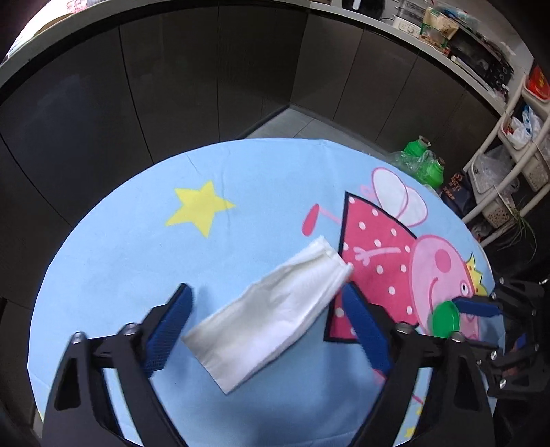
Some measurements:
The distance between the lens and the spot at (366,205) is 17.7 centimeters.
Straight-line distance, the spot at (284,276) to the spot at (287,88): 131.2 centimeters.
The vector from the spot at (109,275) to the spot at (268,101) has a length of 115.3 centimeters.
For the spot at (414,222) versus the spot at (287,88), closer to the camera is the spot at (414,222).
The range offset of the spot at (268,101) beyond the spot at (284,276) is 87.2 centimeters.
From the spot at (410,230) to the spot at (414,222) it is 1.4 centimeters.
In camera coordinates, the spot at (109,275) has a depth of 12.1 centimeters.
